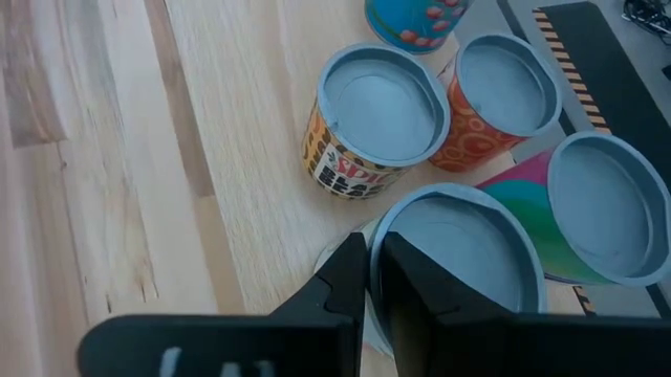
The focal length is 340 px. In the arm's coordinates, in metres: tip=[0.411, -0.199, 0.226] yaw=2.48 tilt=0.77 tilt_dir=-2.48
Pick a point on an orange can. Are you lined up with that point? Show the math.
Orange can: pixel (498, 100)
Where the gripper would land if it went straight down: (295, 302)
Error right in the picture ≈ 0.079 m
Error up in the picture ≈ 0.088 m
Picture right, in the arm's axes = (cos(yaw), sin(yaw)) = (cos(2.48), sin(2.48)) = (-0.789, 0.614)
Picture up, in the arm's axes = (-sin(yaw), cos(yaw)) = (-0.614, -0.789)
Move = error right × picture right + error up × picture up = 0.079 × (-0.789, 0.614) + 0.088 × (-0.614, -0.789) = (-0.116, -0.021) m
Target = tip + move = (0.411, -0.199) + (-0.116, -0.021) = (0.295, -0.220) m
Distance to move = √((-0.116)² + (-0.021)²) = 0.118 m
Lined up (within 0.02 m)? 0.118 ≥ 0.02, so no
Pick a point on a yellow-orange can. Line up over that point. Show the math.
Yellow-orange can: pixel (379, 119)
Where the gripper would land if it went straight down: (295, 302)
Error right in the picture ≈ 0.013 m
Error up in the picture ≈ 0.066 m
Picture right, in the arm's axes = (cos(yaw), sin(yaw)) = (cos(2.48), sin(2.48)) = (-0.789, 0.614)
Picture up, in the arm's axes = (-sin(yaw), cos(yaw)) = (-0.614, -0.789)
Move = error right × picture right + error up × picture up = 0.013 × (-0.789, 0.614) + 0.066 × (-0.614, -0.789) = (-0.051, -0.044) m
Target = tip + move = (0.411, -0.199) + (-0.051, -0.044) = (0.360, -0.243) m
Distance to move = √((-0.051)² + (-0.044)²) = 0.067 m
Already lined up (within 0.02 m)? 0.067 ≥ 0.02, so no
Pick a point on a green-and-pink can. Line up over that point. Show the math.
Green-and-pink can: pixel (587, 214)
Where the gripper would land if it went straight down: (295, 302)
Error right in the picture ≈ 0.089 m
Error up in the picture ≈ 0.019 m
Picture right, in the arm's axes = (cos(yaw), sin(yaw)) = (cos(2.48), sin(2.48)) = (-0.789, 0.614)
Picture up, in the arm's axes = (-sin(yaw), cos(yaw)) = (-0.614, -0.789)
Move = error right × picture right + error up × picture up = 0.089 × (-0.789, 0.614) + 0.019 × (-0.614, -0.789) = (-0.082, 0.040) m
Target = tip + move = (0.411, -0.199) + (-0.082, 0.040) = (0.329, -0.159) m
Distance to move = √((-0.082)² + 0.040²) = 0.091 m
Already lined up (within 0.02 m)? 0.091 ≥ 0.02, so no
